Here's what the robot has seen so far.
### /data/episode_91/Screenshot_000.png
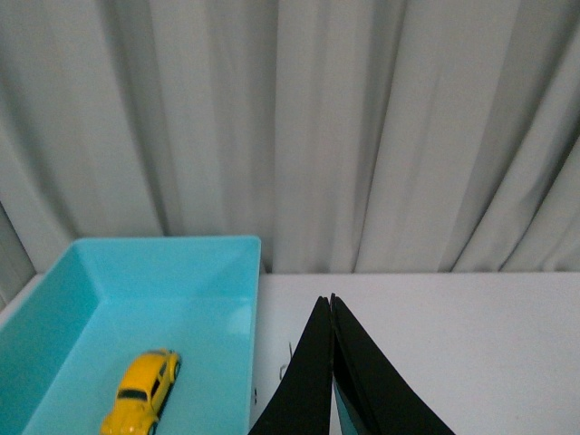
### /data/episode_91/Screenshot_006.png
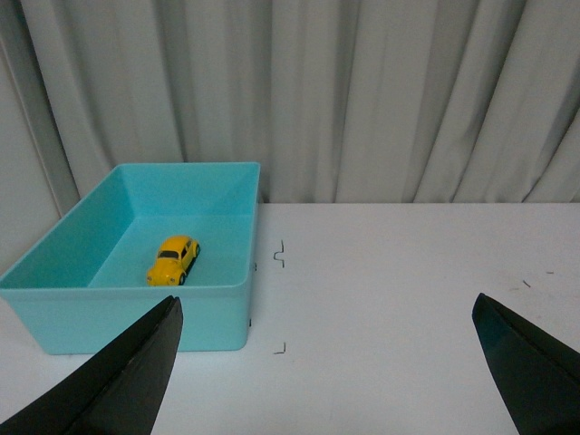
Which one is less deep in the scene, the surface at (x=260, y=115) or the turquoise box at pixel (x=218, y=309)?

the turquoise box at pixel (x=218, y=309)

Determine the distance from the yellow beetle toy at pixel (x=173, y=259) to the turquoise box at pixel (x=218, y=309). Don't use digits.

fourteen centimetres

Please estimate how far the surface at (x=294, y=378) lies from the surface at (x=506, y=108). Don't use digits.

fifty-one centimetres

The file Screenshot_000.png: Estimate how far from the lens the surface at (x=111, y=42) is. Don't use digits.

thirty-six centimetres

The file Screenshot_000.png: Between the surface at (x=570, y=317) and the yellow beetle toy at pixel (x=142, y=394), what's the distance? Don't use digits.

fifty-seven centimetres

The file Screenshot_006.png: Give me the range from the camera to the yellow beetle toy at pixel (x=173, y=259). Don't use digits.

forty-six centimetres

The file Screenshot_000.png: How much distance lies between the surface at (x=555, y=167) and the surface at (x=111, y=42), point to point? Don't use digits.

fifty-five centimetres

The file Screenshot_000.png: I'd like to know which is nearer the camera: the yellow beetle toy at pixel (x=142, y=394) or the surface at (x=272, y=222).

the yellow beetle toy at pixel (x=142, y=394)

